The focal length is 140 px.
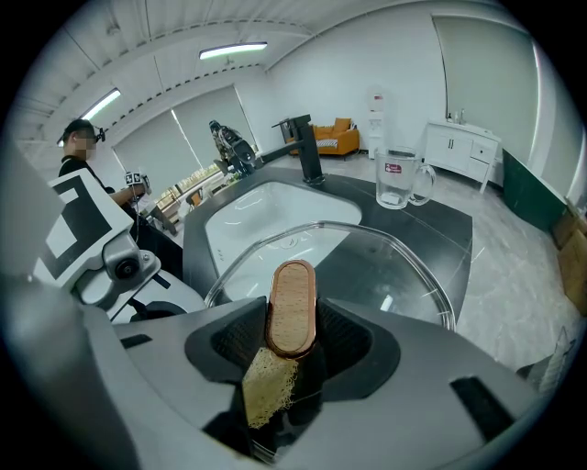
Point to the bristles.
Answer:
(267, 388)

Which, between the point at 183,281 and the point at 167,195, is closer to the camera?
the point at 183,281

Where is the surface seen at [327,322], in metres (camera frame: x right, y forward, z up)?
(0.023, 0.078, -0.058)

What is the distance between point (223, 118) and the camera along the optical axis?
299.6 centimetres

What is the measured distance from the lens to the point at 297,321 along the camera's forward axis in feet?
0.27

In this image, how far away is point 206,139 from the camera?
303.5 centimetres

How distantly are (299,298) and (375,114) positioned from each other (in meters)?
2.98

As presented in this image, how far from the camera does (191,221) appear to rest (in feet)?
1.54

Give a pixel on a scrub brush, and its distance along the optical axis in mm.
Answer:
[292,308], 91 mm

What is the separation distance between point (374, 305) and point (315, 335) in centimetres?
9.9

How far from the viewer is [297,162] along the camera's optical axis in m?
3.21

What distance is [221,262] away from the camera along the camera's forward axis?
27.0 cm

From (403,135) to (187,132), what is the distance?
4958 mm

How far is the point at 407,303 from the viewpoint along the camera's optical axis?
4.70 inches

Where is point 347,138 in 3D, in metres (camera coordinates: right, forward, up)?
(1.107, 2.371, 1.900)

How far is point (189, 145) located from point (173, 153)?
48.2 cm

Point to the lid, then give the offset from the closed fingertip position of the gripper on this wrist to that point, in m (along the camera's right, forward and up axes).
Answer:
(393,267), offset (0.139, 0.047, 0.007)

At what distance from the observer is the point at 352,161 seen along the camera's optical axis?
2442 mm

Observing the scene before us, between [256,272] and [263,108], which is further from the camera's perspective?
[263,108]

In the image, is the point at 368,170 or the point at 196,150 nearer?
the point at 368,170
